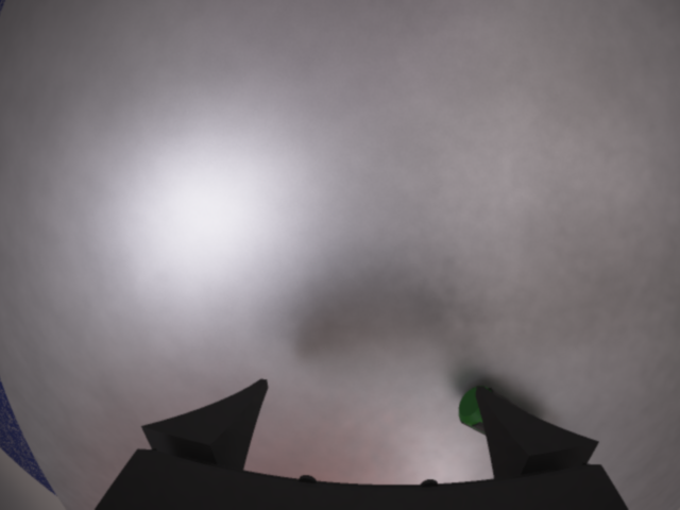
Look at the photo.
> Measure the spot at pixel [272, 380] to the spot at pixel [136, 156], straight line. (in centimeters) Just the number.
13.6
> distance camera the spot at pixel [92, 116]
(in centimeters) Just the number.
13.3
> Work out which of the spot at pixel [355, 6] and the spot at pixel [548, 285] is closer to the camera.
spot at pixel [355, 6]
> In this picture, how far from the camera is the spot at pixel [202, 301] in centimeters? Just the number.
15.9
